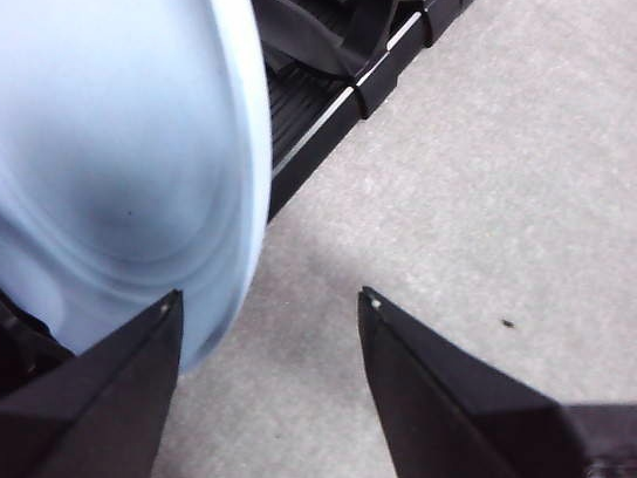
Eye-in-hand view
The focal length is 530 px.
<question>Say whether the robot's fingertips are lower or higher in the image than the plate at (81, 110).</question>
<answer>In the image, the robot's fingertips appear lower than the plate at (81, 110).</answer>
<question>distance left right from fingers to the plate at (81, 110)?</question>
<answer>The horizontal offset in the image from the tool tip to the plate at (81, 110) is 5.2 cm left.</answer>
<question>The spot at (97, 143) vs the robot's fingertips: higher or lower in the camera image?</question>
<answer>In the camera image, the spot at (97, 143) appears higher than the robot's fingertips.</answer>
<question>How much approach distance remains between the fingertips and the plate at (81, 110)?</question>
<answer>Moving straight along its axis, the tool tip reaches the level of the plate at (81, 110) after 3.2 cm.</answer>
